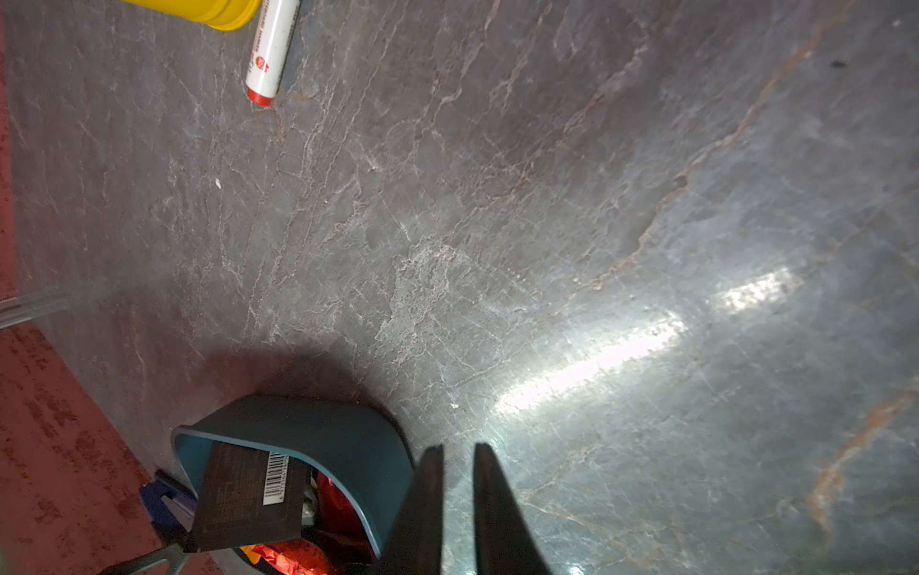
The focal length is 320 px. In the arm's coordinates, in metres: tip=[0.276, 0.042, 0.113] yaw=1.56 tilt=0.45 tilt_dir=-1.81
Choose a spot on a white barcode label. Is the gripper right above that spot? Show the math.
White barcode label: pixel (275, 474)
Where the gripper would land: (534, 314)
Offset right in the picture ≈ -0.195 m
Offset up in the picture ≈ -0.162 m
Picture right, in the arm's axes = (cos(yaw), sin(yaw)) = (cos(1.56), sin(1.56)) = (0.011, 1.000)
Picture up, in the arm's axes = (-sin(yaw), cos(yaw)) = (-1.000, 0.011)
Move = offset right × picture right + offset up × picture up = -0.195 × (0.011, 1.000) + (-0.162) × (-1.000, 0.011) = (0.160, -0.197) m
New position = tip + move = (0.276, 0.042) + (0.160, -0.197) = (0.436, -0.155) m
Length of the move = √(0.160² + (-0.197)²) = 0.254 m
Lined up (within 0.02 m)? 0.254 ≥ 0.02, so no
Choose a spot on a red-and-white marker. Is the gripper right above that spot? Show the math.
Red-and-white marker: pixel (263, 73)
Where the gripper would land: (534, 314)
Offset right in the picture ≈ -0.165 m
Offset up in the picture ≈ 0.120 m
Picture right, in the arm's axes = (cos(yaw), sin(yaw)) = (cos(1.56), sin(1.56)) = (0.011, 1.000)
Picture up, in the arm's axes = (-sin(yaw), cos(yaw)) = (-1.000, 0.011)
Move = offset right × picture right + offset up × picture up = -0.165 × (0.011, 1.000) + 0.120 × (-1.000, 0.011) = (-0.122, -0.164) m
New position = tip + move = (0.276, 0.042) + (-0.122, -0.164) = (0.154, -0.122) m
Length of the move = √((-0.122)² + (-0.164)²) = 0.204 m
Lined up (within 0.02 m)? 0.204 ≥ 0.02, so no
